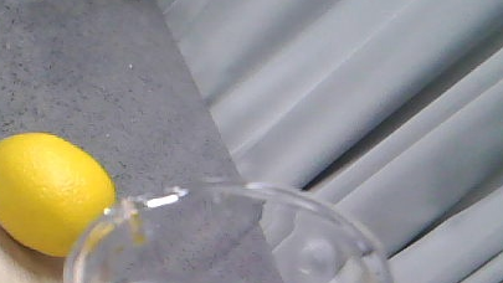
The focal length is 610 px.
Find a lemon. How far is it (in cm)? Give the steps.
Location: (44, 188)
Edges: (4, 228), (77, 146)
Size in pixels = sqrt((77 - 4)**2 + (228 - 146)**2) = 110 px
Actual size ~ 6.2 cm
Distance from the camera = focal length * actual size / size in pixels = 610 * 6.2 / 110 = 34.4 cm
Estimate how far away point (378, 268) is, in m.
0.097
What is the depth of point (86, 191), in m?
0.345
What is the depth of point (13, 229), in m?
0.344
